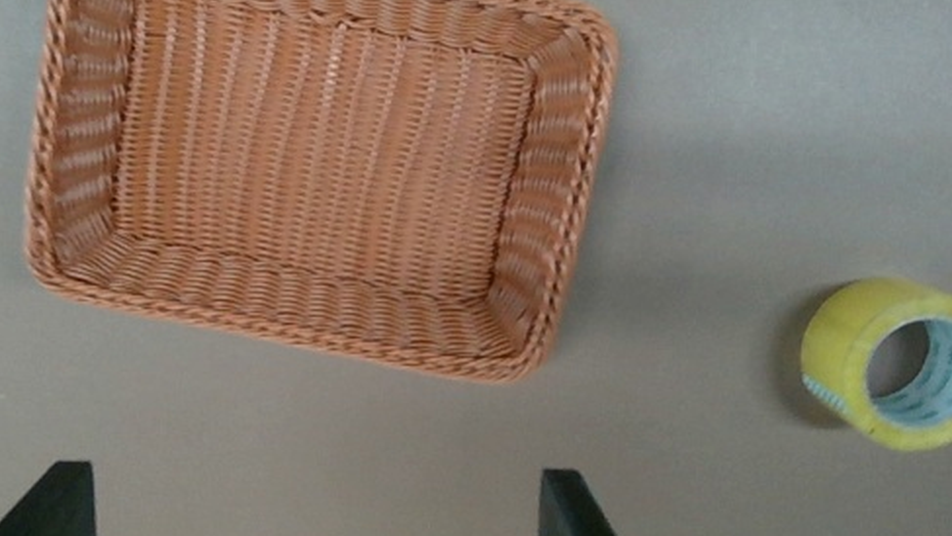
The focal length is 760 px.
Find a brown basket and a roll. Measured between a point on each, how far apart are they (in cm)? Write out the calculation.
Brown basket: pixel (86, 137), depth ≈ 50.5 cm
Roll: pixel (833, 357), depth ≈ 51.9 cm
Gap across the image ≈ 53.1 cm
Depth gap = 51.9 − 50.5 = 1.4 cm
Straight-line distance = √(gap across the image² + depth gap²) = √(53.1² + 1.4²) = 53.1 cm
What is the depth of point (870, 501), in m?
0.58
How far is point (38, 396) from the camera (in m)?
0.57
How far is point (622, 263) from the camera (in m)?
0.55
